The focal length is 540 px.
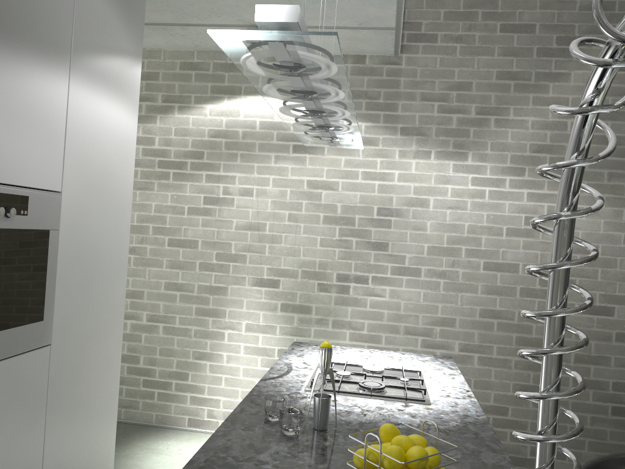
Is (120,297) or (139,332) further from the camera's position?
(139,332)

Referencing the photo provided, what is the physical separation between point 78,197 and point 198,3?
1.54 meters

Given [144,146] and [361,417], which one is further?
[144,146]

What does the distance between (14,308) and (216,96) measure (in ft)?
8.23

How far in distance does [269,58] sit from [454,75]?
3.01 meters

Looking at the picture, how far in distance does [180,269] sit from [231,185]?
78 cm

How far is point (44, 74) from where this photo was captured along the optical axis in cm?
231

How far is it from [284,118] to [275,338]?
8.14 feet

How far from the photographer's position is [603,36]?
3.88 metres

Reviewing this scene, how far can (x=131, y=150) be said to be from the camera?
10.3 feet

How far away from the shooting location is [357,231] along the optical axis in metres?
4.10

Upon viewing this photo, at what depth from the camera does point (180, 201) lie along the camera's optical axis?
4289 mm

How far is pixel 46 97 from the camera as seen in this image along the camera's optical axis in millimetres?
2330

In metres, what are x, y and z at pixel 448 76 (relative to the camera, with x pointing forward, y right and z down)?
(4.02, 1.01, -1.17)

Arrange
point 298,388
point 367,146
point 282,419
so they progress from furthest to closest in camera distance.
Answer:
1. point 367,146
2. point 298,388
3. point 282,419

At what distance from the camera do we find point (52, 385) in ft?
8.27

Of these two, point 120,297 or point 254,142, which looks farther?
point 254,142

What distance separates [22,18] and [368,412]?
2.03m

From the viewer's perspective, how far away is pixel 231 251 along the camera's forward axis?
4.23 meters

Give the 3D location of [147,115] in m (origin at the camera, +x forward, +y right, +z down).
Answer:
(4.33, -1.32, -0.95)

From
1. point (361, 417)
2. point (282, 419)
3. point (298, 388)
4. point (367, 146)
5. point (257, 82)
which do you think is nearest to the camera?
point (257, 82)

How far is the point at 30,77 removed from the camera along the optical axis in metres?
2.22

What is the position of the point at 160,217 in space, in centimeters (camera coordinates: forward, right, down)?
(431, -121, -13)
